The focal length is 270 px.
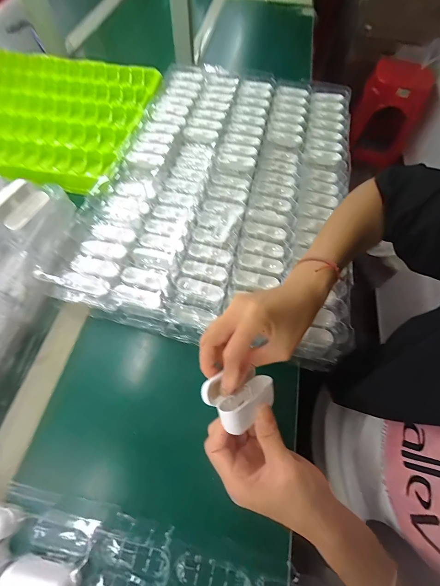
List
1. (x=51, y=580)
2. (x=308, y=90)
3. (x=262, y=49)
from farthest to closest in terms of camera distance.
1. (x=262, y=49)
2. (x=308, y=90)
3. (x=51, y=580)

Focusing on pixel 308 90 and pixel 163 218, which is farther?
pixel 308 90

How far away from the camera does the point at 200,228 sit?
0.409m

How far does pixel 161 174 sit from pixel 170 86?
0.263 metres

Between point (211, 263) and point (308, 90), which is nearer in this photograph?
point (211, 263)

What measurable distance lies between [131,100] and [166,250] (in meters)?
0.477

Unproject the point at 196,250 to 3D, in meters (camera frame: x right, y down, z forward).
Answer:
(-0.034, -0.062, 0.390)

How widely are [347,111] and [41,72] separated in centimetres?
69.8

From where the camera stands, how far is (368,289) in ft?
3.625

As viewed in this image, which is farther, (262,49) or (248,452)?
(262,49)

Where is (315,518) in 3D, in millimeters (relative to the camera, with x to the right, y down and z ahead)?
(78, 185, 218)

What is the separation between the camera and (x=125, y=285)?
358 mm

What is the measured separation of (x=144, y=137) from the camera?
49.3 centimetres

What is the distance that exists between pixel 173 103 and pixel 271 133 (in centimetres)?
21.1

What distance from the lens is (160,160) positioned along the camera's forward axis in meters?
0.454

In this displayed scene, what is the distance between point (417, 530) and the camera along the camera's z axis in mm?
229

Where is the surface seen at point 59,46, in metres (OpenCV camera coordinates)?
(-0.403, -0.618, 0.668)

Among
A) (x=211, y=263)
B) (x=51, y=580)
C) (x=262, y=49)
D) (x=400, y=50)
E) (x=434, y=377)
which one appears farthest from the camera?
(x=400, y=50)

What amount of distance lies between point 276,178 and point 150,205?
223 mm

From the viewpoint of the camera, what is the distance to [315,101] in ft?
1.844

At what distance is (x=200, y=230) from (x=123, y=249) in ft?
0.385

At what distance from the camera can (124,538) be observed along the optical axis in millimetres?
266

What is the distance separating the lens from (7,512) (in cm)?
25.3
